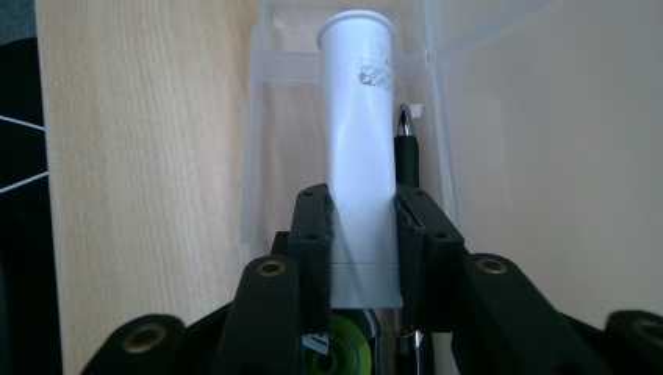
Prompt: closer to camera: the white tube near (358, 117) or the black pen near (405, 153)?
A) the white tube B) the black pen
Response: A) the white tube

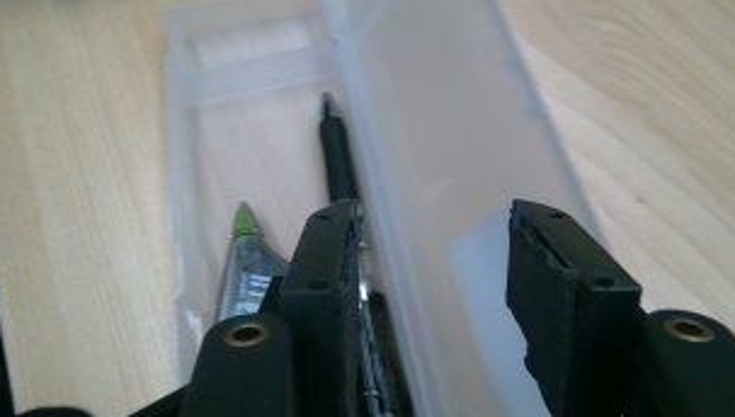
Prompt: closer to camera: the surface at (714, 224) or the surface at (265, 103)?
A) the surface at (714, 224) B) the surface at (265, 103)
Response: A) the surface at (714, 224)

